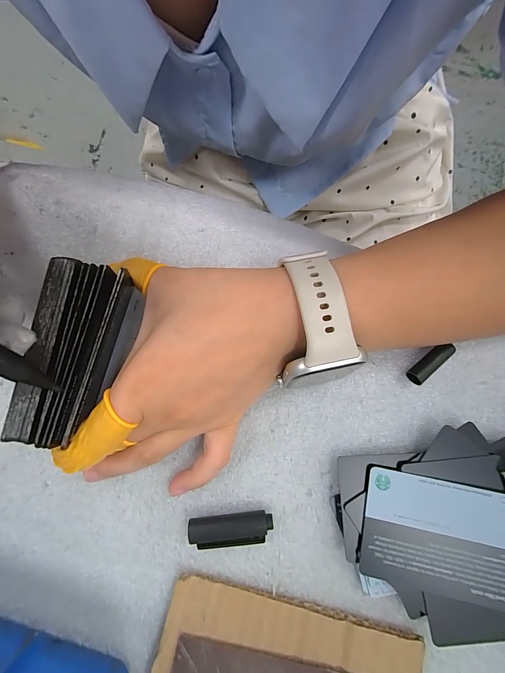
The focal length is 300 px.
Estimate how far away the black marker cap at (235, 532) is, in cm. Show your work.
Endpoints: (187, 535), (273, 525)
Physical size ≈ 4.7 cm
Apparent size = √((273 - 187)² + (535 - 525)²) = 87 px
Distance from the camera = focal length · physical size / apparent size = 300 · 4.7 / 87 = 16.2 cm
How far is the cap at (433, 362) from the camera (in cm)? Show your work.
Endpoints: (411, 381), (452, 344)
Physical size ≈ 3.2 cm
Apparent size = √((452 - 411)² + (381 - 344)²) = 55 px
Distance from the camera = focal length · physical size / apparent size = 300 · 3.2 / 55 = 17.5 cm
